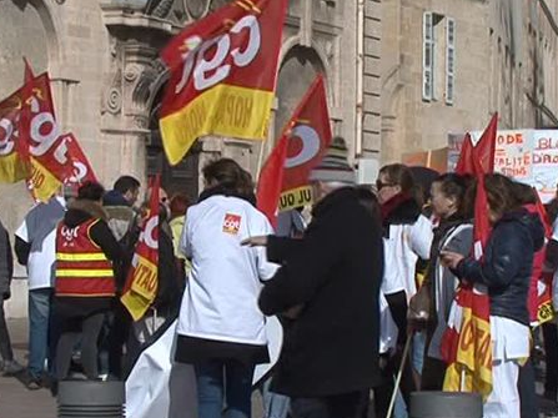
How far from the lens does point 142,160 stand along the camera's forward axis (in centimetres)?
2426

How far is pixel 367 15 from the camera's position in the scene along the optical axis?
99.6 feet

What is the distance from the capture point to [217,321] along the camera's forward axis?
10.4 metres

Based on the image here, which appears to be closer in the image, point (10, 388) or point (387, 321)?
point (387, 321)

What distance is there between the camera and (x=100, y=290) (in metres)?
14.3

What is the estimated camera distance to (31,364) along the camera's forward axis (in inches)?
629

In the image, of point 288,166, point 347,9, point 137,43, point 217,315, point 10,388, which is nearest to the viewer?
point 217,315

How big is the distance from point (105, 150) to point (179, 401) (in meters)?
12.8

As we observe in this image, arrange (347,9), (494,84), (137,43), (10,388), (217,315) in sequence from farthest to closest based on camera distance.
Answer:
(494,84)
(347,9)
(137,43)
(10,388)
(217,315)

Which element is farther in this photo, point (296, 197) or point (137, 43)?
point (137, 43)

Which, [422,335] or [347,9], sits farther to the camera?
[347,9]

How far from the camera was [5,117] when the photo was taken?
16.6m

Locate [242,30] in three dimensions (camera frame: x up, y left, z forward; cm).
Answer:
(110, 22, 1182)

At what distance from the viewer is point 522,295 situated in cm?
1082

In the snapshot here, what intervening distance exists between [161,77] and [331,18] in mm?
5694

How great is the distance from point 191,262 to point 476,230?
5.27 ft

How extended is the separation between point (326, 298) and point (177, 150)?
3.00 metres

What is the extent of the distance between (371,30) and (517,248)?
20034mm

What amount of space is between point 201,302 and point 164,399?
0.81 meters

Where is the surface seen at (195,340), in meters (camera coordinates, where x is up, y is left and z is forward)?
(-0.71, 0.45, 10.47)

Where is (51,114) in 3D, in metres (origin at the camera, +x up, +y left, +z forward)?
(0.82, 1.96, 16.61)

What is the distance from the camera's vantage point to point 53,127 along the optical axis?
54.4 ft

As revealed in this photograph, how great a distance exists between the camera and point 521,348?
10.8 m
